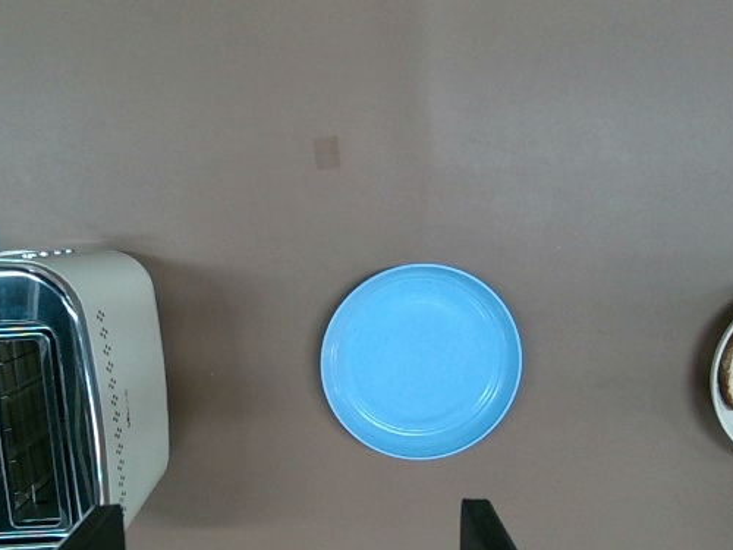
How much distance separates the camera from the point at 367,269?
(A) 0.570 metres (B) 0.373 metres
A
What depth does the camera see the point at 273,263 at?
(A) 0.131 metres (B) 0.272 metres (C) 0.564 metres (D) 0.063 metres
C
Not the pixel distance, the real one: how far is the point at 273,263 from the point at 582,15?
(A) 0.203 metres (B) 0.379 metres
B
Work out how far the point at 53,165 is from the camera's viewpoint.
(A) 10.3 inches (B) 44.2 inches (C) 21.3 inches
C
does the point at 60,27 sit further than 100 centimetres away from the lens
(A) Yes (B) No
B
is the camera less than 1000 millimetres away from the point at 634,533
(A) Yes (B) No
A
